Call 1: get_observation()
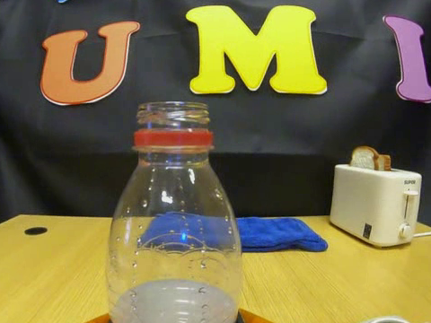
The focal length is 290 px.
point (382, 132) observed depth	26 inches
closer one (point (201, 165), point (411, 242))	Point (201, 165)
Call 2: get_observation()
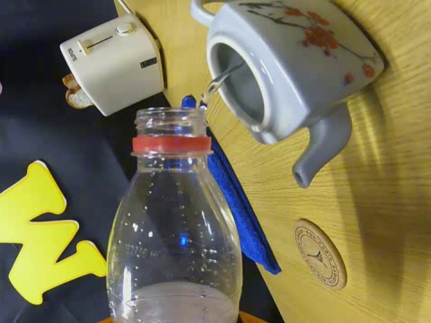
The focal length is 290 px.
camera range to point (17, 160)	22 inches
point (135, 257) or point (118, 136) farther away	Point (118, 136)
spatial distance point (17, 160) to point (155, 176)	25 inches
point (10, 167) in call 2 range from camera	22 inches
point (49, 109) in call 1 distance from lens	26 inches
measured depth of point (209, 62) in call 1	25 inches
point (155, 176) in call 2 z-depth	4 inches
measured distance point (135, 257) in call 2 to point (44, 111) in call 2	25 inches
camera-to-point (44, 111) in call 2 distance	23 inches
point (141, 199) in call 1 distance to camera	4 inches
